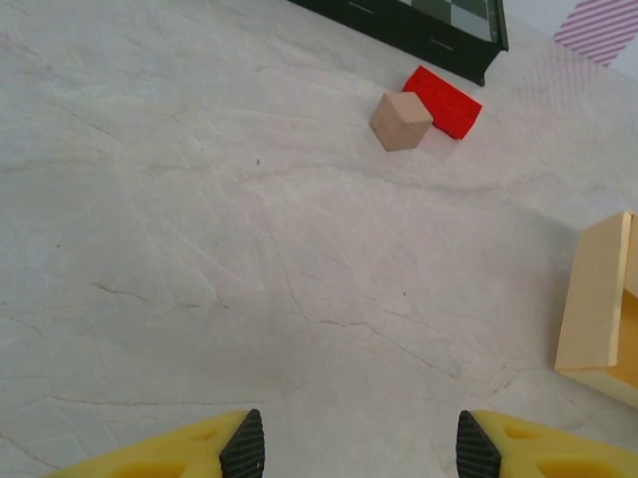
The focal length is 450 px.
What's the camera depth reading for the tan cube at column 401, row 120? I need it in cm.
31.3 centimeters
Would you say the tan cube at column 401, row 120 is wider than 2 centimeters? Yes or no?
Yes
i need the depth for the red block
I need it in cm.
35.7 centimeters
